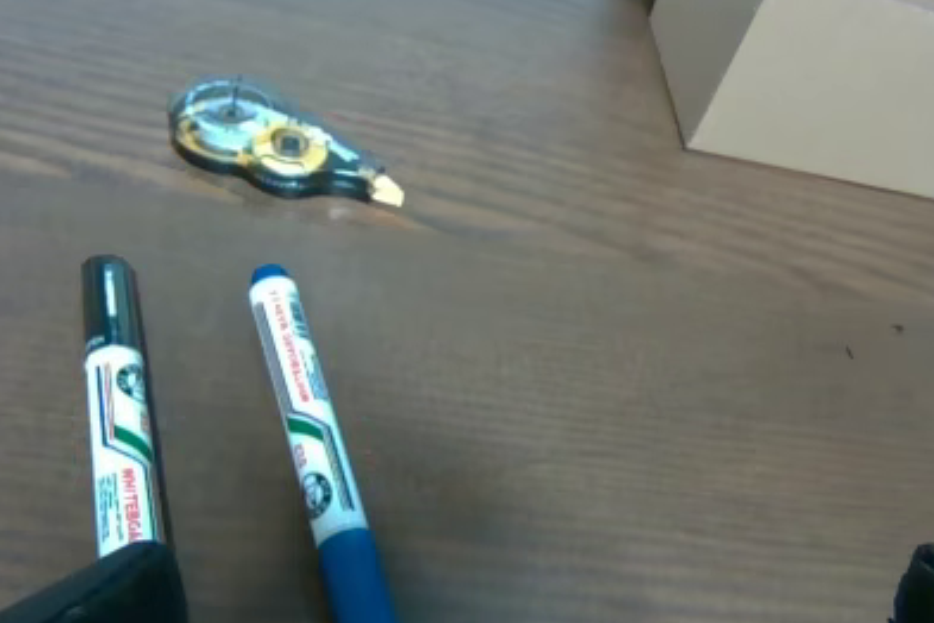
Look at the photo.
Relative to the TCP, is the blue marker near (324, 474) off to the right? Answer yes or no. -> no
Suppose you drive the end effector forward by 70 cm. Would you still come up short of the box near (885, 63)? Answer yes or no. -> no
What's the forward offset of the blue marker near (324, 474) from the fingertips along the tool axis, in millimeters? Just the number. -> 103
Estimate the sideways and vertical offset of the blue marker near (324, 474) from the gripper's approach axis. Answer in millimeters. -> left: 58, down: 63
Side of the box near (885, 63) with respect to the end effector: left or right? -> right
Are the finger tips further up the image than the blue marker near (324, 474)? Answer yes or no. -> no
